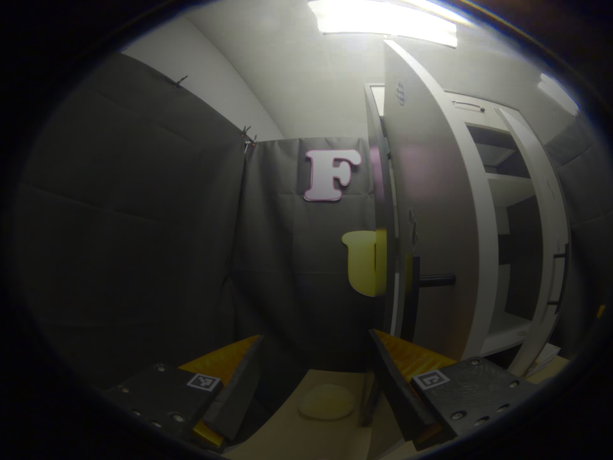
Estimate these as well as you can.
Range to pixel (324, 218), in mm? It's 925 mm away.
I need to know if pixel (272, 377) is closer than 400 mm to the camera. no
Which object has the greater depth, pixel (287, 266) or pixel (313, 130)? pixel (313, 130)
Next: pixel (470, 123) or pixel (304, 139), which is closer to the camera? Pixel (470, 123), I think.
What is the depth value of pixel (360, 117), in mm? Depth: 2321 mm.
